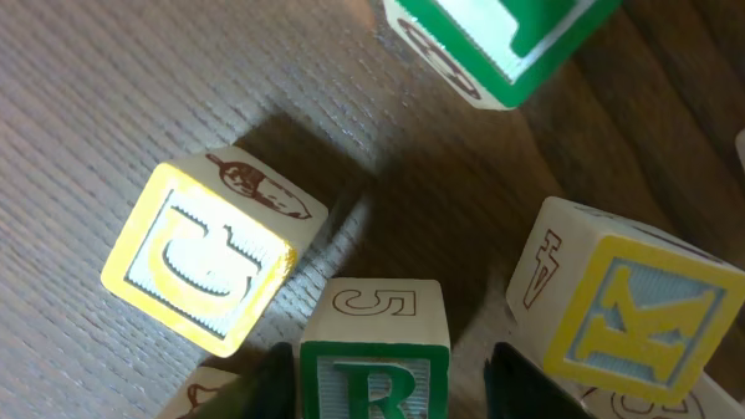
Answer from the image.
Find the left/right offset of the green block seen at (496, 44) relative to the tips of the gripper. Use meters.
The left/right displacement of the green block seen at (496, 44) relative to the tool tip is 0.018 meters right.
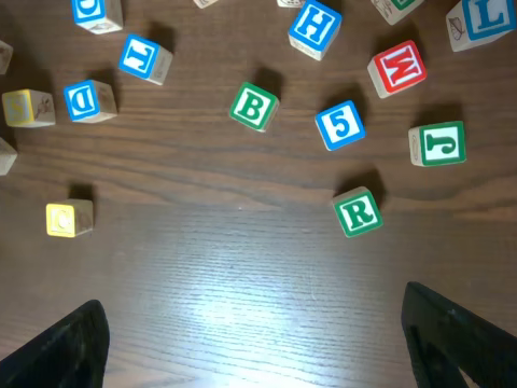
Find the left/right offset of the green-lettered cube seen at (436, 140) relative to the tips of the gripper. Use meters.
The left/right displacement of the green-lettered cube seen at (436, 140) relative to the tool tip is 0.141 meters right.
